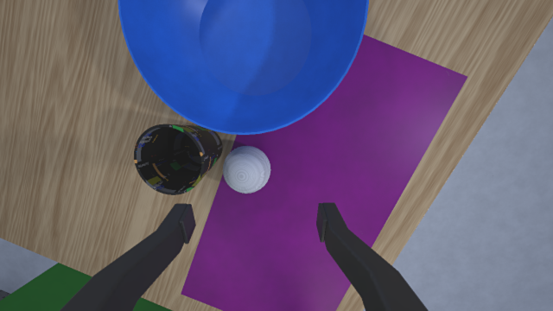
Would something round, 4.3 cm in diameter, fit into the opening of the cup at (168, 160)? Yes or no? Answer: Yes.
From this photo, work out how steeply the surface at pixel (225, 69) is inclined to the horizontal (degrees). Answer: 0°.
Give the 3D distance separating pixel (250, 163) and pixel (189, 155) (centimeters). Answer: 10.1 cm.
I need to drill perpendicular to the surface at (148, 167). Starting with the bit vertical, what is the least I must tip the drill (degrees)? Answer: 85°.
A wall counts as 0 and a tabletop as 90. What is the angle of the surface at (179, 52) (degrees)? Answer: 41°.
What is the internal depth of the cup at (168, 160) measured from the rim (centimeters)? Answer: 7.9 cm.
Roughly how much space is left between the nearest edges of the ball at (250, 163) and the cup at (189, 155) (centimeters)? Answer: 1.0 cm.
